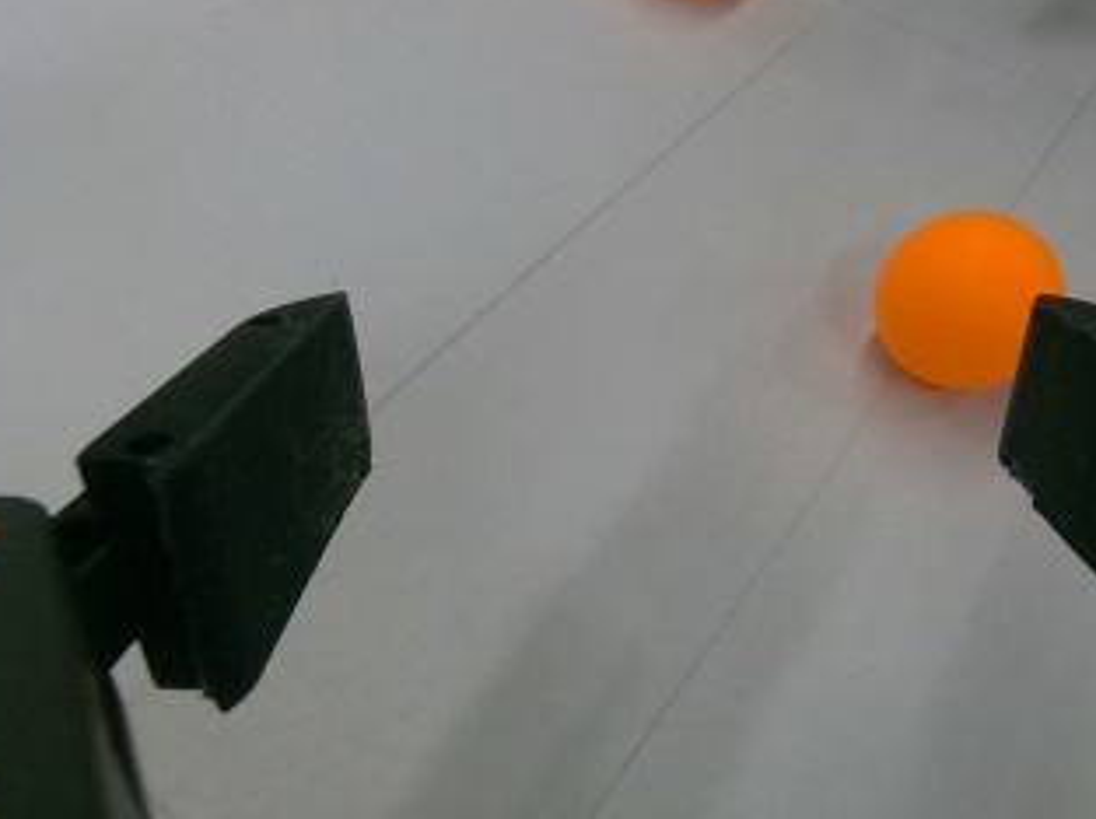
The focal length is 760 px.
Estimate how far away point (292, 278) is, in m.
0.20
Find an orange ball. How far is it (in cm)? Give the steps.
Location: (968, 267)
Opposite edges: (915, 372), (1010, 217)
Span in the image = sqrt((1010 - 915)^2 + (372 - 217)^2) = 182 px
True span ≈ 3.8 cm
Distance from the camera = focal length * true span / span in the image = 760 * 3.8 / 182 = 15.9 cm
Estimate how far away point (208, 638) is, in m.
0.07
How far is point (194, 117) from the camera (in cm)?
22.9
